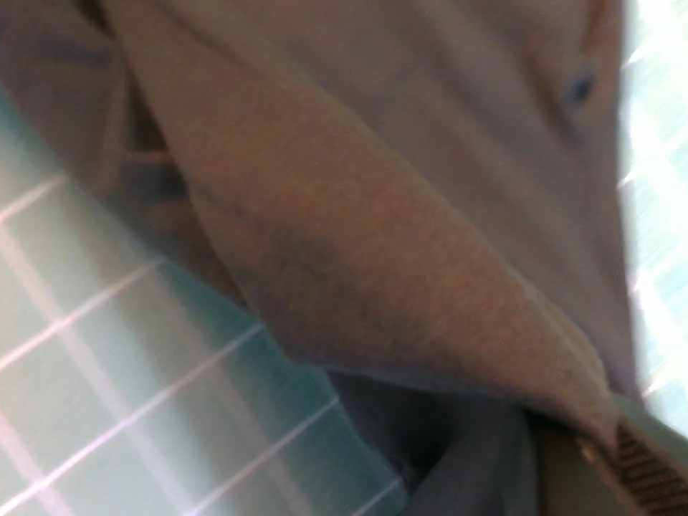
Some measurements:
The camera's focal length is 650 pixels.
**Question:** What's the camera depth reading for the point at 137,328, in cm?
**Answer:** 26.5

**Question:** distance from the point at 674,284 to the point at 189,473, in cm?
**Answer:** 25.0

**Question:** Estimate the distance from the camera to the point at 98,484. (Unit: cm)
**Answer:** 26.0

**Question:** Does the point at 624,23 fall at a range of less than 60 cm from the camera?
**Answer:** Yes

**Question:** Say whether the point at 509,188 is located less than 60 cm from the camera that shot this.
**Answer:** Yes

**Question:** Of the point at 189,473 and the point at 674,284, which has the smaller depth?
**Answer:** point at 189,473

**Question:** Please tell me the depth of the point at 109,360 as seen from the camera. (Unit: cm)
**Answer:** 26.3

